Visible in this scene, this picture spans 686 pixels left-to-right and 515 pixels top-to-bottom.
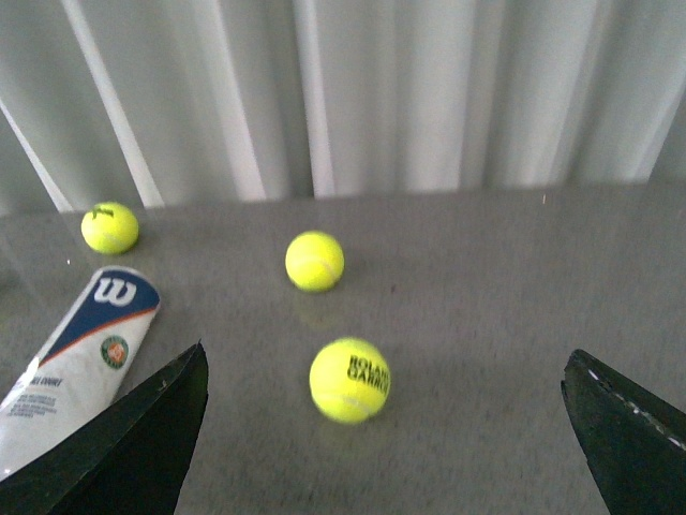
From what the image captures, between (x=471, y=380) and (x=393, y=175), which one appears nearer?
(x=471, y=380)

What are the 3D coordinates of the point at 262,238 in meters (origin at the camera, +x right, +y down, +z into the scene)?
(-0.115, -0.034, 0.604)

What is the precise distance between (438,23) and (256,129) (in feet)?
0.921

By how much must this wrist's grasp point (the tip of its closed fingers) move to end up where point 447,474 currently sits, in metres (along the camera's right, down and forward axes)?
(0.073, 0.142, 0.228)

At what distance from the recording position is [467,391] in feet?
1.262

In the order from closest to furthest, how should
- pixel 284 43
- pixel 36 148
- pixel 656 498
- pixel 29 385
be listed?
pixel 656 498 → pixel 29 385 → pixel 284 43 → pixel 36 148

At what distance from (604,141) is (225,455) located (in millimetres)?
696

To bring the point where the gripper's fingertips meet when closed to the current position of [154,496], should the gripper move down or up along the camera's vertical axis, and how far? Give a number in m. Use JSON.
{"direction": "down", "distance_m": 0.021}

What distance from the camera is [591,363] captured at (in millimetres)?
91

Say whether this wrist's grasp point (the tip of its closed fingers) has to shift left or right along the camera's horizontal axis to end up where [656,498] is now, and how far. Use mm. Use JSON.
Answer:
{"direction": "right", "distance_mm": 46}

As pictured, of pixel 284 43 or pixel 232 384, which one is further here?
pixel 284 43

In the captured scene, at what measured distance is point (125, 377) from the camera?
422 mm

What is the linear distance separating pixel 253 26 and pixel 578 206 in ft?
1.683

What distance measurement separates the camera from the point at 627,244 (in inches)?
21.44

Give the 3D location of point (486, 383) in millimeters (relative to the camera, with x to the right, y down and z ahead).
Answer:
(131, 111, 390)

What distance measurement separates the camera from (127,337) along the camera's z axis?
41.0 cm

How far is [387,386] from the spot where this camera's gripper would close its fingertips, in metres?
0.264

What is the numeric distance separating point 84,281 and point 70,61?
0.302 m

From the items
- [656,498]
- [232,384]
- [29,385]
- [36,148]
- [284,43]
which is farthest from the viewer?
[36,148]

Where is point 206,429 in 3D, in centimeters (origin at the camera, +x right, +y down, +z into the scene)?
(-12.0, 14.6, 37.0)

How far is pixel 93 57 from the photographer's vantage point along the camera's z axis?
21.17 inches

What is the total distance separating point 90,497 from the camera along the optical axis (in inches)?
2.43

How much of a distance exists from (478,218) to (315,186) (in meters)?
0.258

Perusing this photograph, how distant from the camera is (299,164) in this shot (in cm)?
68.4

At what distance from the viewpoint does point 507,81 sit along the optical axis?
1.992 ft

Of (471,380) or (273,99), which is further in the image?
(273,99)

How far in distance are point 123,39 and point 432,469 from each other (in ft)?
1.985
